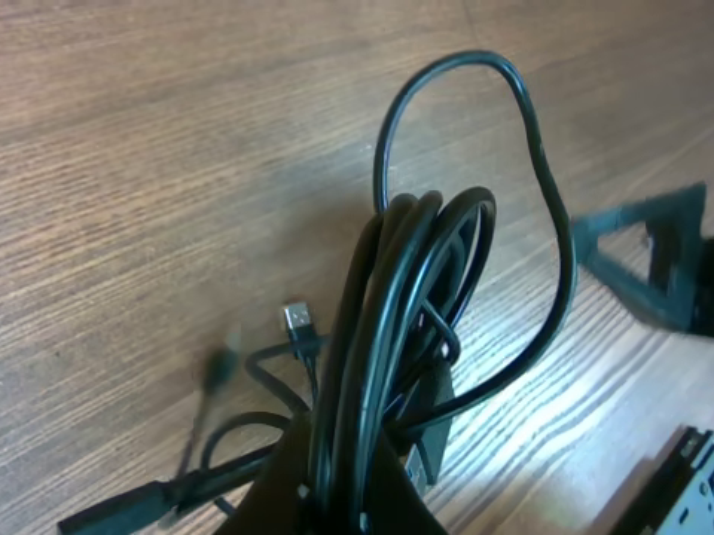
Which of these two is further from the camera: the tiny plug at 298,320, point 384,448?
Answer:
tiny plug at 298,320
